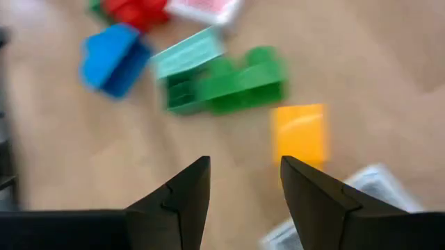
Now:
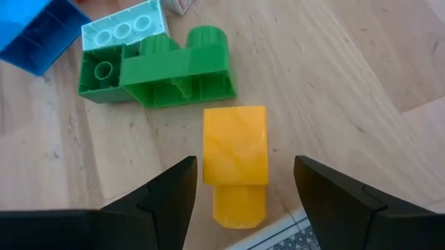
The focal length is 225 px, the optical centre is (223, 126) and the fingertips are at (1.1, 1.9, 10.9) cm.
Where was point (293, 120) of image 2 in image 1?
[337, 111]
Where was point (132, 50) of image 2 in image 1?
[197, 71]
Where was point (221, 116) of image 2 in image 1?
[285, 114]
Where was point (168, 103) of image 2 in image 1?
[230, 109]
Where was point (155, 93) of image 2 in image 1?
[220, 103]
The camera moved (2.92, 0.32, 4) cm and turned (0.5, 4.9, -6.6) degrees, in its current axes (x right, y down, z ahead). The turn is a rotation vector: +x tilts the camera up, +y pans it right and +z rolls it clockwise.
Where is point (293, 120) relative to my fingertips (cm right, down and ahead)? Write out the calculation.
In image 1: (337, 111)
Lens distortion: small
Corrected for the turn = (337, 111) rotated by (-0.5, -4.9, 6.6) degrees = (315, 125)
Shift in x = 315 - 293 = 22 px
Pixels from centre = 315 - 223 = 92 px
Depth = (focal length * move right - pixels from centre * move ahead) / shift = (225 * 2.92 - 92 * 4) / 22 = (657 - 368) / 22 = 289 / 22 = 13.1 cm
Right of the camera = (x - centre x) * depth / focal length = (293 - 223) * 13.1 / 225 = 4.1 cm
Down from the camera = (y - centre y) * depth / focal length = (120 - 126) * 13.1 / 225 = -0.3 cm
From the fingertips = (right, down, depth) - fingertips = (4.1, -0.3, 13.1) - (1.1, 1.9, 10.9) = (3.0, -2.2, 2.2) cm
Between the fingers? no
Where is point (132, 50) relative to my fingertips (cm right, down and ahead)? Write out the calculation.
In image 1: (197, 71)
Lens distortion: small
Corrected for the turn = (197, 71) rotated by (-0.5, -4.9, 6.6) degrees = (184, 69)
Shift in x = 184 - 132 = 52 px
Pixels from centre = 184 - 223 = -39 px
Depth = (focal length * move right - pixels from centre * move ahead) / shift = (225 * 2.92 - (-39) * 4) / 52 = (657 - (-156)) / 52 = 813 / 52 = 15.6 cm
Right of the camera = (x - centre x) * depth / focal length = (132 - 223) * 15.6 / 225 = -6.3 cm
Down from the camera = (y - centre y) * depth / focal length = (50 - 126) * 15.6 / 225 = -5.3 cm
From the fingertips = (right, down, depth) - fingertips = (-6.3, -5.3, 15.6) - (1.1, 1.9, 10.9) = (-7.4, -7.2, 4.7) cm
Between the fingers? no
